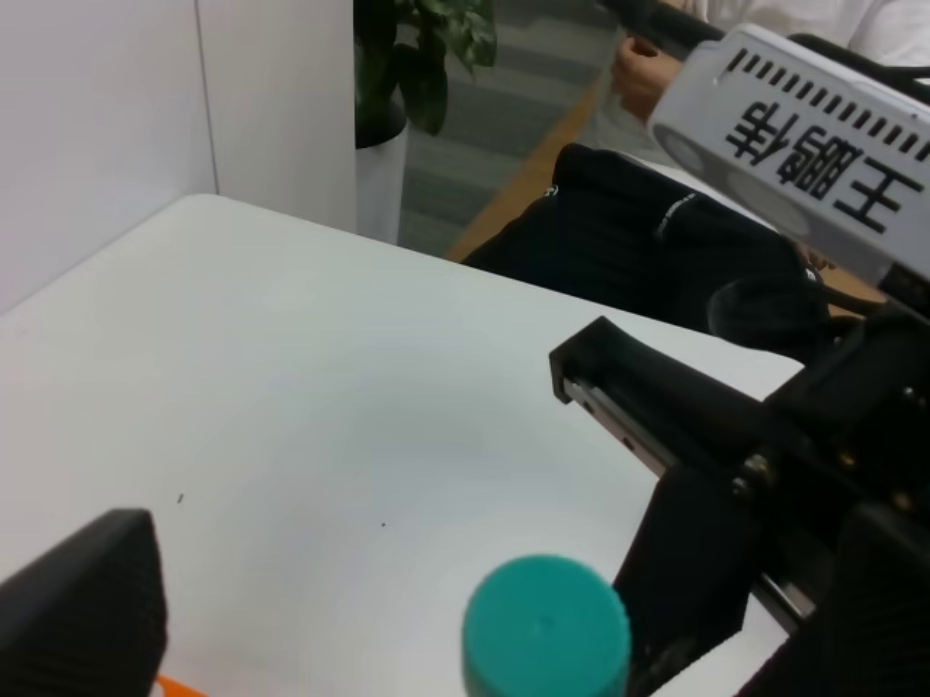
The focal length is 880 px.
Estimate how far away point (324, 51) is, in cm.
100.8
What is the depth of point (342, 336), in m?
0.69
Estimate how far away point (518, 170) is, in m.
2.48
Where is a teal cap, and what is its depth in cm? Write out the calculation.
Position in the image: (547, 628)
Endpoints: (464, 626), (628, 626)
Apparent span = 628 - 464 = 164 px
Physical span ≈ 2.2 cm
Distance from the camera = focal length × physical span / apparent span = 880 × 2.2 / 164 = 11.8 cm
